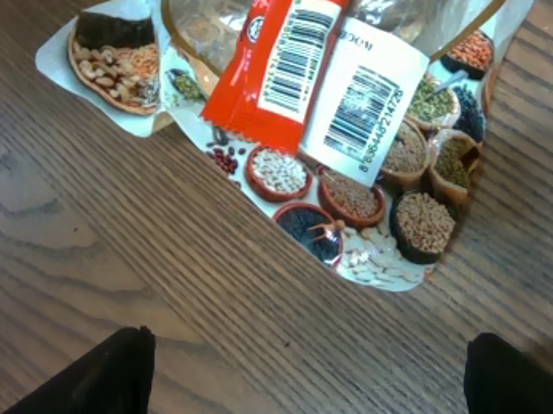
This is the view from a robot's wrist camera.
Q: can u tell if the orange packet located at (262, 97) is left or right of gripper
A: Horizontally, the orange packet located at (262, 97) is offset from the gripper to the left.
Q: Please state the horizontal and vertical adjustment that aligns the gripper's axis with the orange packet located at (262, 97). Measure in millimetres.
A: In the gripper's own frame, pointing the fingers straight at the orange packet located at (262, 97) calls for a shift of 14mm to the left and 29mm up.
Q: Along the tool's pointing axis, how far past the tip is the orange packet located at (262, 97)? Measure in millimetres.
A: Ignoring sideways offset, the orange packet located at (262, 97) is ahead of the fingertips along the gripper's pointing direction by 68mm.
